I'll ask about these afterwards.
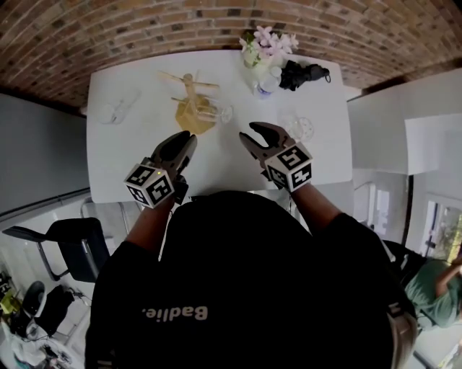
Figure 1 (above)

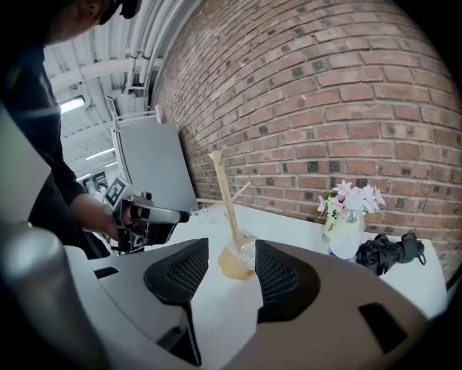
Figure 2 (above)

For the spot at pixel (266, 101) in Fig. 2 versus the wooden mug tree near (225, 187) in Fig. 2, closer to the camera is the wooden mug tree near (225, 187) in Fig. 2.
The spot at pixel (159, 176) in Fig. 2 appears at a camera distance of 0.824 metres.
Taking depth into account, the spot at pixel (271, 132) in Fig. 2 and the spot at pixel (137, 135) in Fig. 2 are 0.965 metres apart.
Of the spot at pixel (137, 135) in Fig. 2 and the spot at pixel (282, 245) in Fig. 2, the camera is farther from the spot at pixel (137, 135) in Fig. 2.
